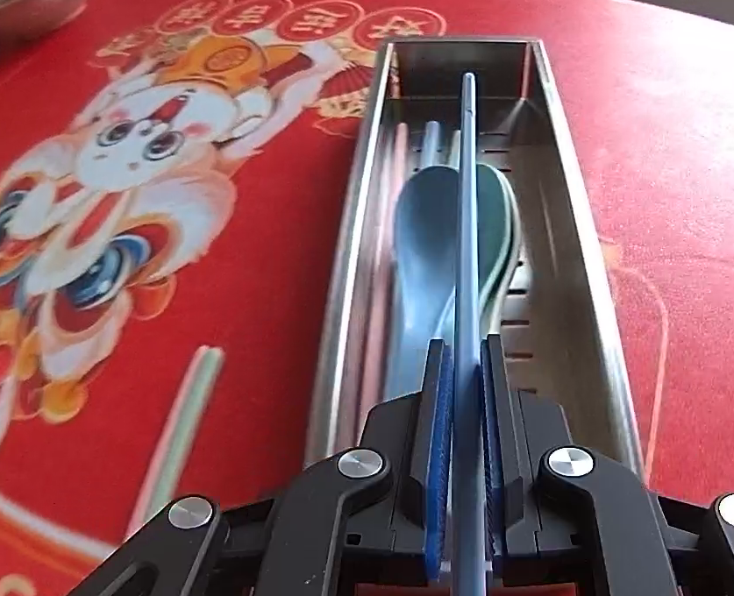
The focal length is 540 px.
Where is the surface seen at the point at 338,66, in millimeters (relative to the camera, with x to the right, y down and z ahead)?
(-24, -162, 359)

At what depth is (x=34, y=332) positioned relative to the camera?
24.5 centimetres

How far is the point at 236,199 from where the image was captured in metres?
0.28

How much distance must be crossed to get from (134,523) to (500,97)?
304 mm

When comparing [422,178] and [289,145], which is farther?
[289,145]

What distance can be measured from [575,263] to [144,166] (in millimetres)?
259

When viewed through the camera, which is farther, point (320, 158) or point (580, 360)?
point (320, 158)

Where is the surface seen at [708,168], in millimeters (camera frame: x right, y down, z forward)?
(194, -71, 260)

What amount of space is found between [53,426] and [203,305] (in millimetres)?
94

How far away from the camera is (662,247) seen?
232 mm

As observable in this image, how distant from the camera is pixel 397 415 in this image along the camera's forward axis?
101mm

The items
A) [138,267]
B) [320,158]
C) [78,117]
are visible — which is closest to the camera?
[138,267]

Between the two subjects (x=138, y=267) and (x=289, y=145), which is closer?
(x=138, y=267)

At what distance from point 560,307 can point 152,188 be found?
23.5 centimetres

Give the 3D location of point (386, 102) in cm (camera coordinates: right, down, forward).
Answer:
(0.8, -10.4, 27.7)

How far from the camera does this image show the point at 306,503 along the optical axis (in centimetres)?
7.6

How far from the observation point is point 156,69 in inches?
15.50

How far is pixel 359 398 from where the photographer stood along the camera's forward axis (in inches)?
7.63

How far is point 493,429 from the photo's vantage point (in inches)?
3.71

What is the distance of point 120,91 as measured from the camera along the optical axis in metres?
0.38

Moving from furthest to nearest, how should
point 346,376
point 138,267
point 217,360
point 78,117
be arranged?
point 78,117
point 138,267
point 217,360
point 346,376

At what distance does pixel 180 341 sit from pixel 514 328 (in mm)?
145

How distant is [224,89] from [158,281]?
17.0 cm
